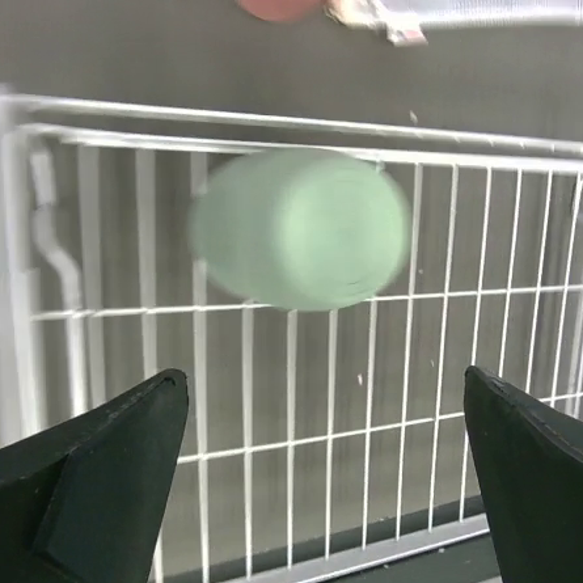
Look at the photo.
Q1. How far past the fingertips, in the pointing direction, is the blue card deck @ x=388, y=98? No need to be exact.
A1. I'd need a view that shows the blue card deck, and this one doesn't.

